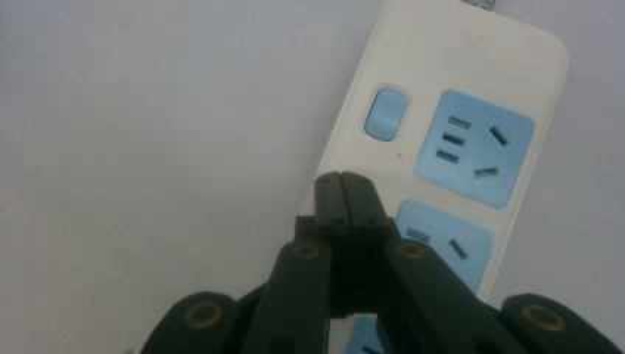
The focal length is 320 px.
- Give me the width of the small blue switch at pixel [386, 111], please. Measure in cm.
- 1.1 cm.
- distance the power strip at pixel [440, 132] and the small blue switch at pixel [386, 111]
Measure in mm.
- 20 mm.
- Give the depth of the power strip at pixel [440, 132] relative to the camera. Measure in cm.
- 11.3 cm.
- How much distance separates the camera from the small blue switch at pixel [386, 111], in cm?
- 11.5 cm.
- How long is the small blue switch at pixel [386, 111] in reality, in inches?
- 0.7 in.
